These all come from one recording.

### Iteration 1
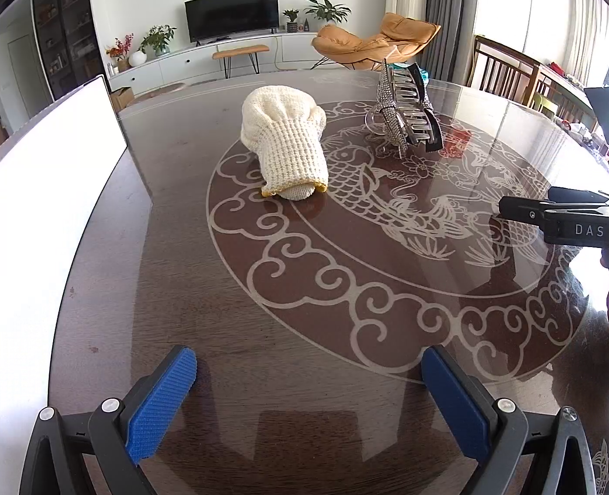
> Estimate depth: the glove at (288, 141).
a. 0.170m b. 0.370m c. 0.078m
a. 0.170m
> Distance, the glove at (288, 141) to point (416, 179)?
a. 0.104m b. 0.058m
a. 0.104m

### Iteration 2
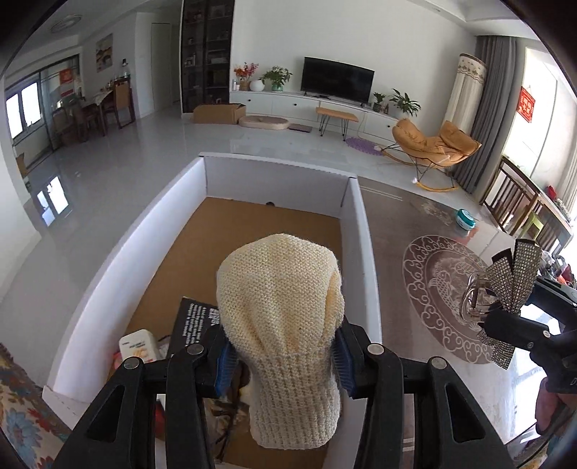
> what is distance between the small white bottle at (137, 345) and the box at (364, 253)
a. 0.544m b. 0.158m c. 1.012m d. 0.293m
d. 0.293m
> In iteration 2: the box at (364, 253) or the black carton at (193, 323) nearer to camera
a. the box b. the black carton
b. the black carton
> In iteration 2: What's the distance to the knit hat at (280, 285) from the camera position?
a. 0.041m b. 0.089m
b. 0.089m
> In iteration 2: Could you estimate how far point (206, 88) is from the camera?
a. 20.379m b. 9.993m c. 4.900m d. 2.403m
d. 2.403m
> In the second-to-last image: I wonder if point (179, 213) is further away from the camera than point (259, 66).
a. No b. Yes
a. No
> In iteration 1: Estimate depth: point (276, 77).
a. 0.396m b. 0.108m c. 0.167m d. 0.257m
a. 0.396m
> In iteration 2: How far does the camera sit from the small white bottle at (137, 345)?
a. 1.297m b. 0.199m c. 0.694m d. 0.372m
b. 0.199m
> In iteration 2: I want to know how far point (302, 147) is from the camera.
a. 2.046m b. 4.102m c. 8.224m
a. 2.046m
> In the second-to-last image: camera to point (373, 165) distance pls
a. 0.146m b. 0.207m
b. 0.207m
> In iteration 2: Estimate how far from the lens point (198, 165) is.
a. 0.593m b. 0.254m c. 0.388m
c. 0.388m
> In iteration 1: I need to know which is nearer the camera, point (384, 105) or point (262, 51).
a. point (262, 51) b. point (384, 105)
b. point (384, 105)
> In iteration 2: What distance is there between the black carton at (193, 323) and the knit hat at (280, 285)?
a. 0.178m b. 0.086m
a. 0.178m
